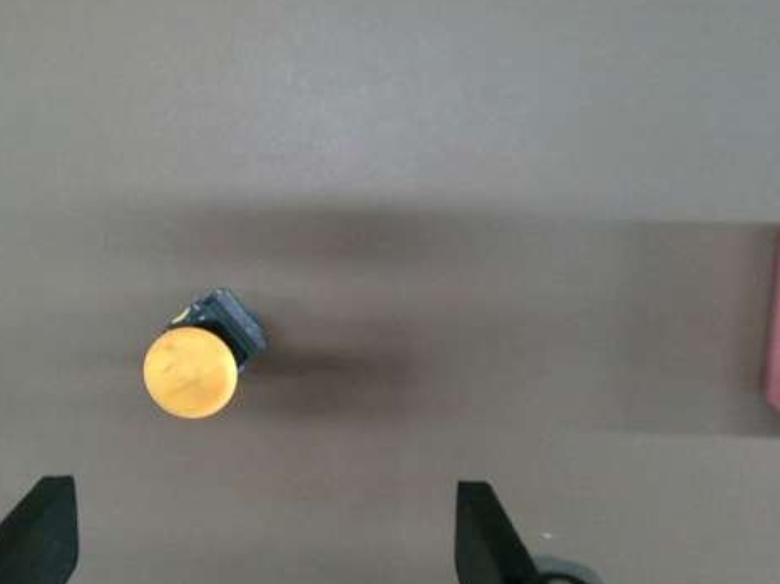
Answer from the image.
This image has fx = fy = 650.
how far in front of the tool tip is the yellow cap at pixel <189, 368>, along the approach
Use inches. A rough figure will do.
4 inches.
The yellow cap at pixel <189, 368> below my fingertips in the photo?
No.
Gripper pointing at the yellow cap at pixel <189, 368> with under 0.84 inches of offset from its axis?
No.
